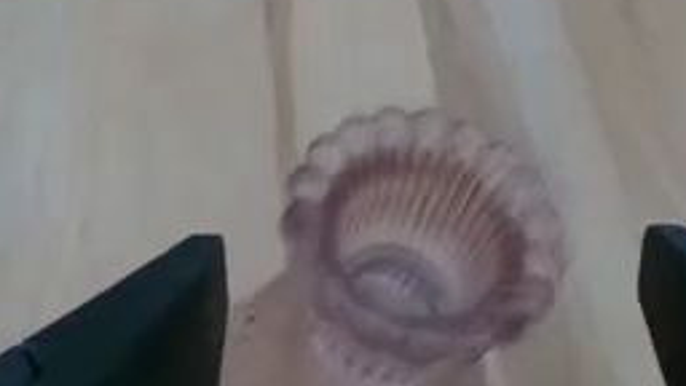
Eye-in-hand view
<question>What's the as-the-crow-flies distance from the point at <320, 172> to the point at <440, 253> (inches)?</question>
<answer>0.8 in</answer>
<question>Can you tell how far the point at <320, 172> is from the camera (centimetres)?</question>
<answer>Its depth is about 12.0 cm.</answer>
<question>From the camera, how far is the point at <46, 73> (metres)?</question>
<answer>The point at <46, 73> sits about 0.232 m away.</answer>
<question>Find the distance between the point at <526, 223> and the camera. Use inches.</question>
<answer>I'd say 4.7 in.</answer>
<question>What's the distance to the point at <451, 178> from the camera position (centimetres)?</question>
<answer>The point at <451, 178> sits about 12.3 cm away.</answer>
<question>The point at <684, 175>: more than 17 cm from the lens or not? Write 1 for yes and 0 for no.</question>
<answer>1</answer>
